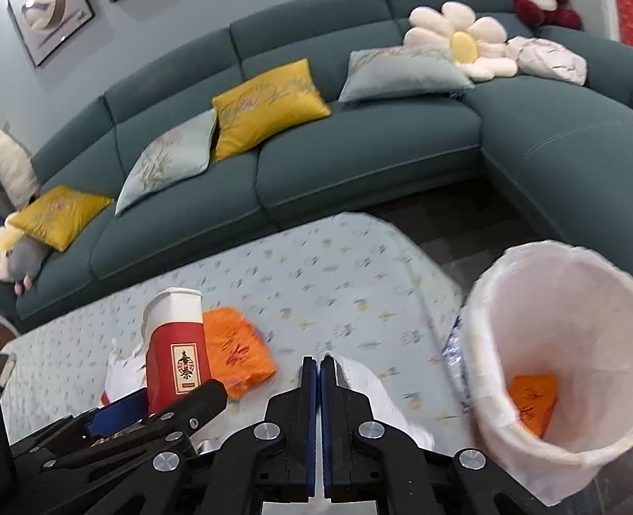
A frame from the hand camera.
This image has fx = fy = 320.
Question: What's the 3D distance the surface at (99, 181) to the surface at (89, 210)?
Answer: The distance of the surface at (99, 181) from the surface at (89, 210) is about 19 cm.

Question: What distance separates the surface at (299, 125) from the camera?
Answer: The z-distance from the camera to the surface at (299, 125) is 100 cm.

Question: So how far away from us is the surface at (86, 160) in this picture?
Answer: The surface at (86, 160) is at a depth of 132 cm.

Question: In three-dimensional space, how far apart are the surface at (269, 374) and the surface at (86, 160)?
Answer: The direct distance between the surface at (269, 374) and the surface at (86, 160) works out to 166 cm.

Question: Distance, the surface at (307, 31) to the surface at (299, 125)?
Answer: The direct distance between the surface at (307, 31) and the surface at (299, 125) works out to 59 cm.

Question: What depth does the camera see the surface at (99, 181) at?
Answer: The depth of the surface at (99, 181) is 134 cm.

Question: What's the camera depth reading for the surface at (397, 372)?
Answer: The z-distance from the camera to the surface at (397, 372) is 30 cm.

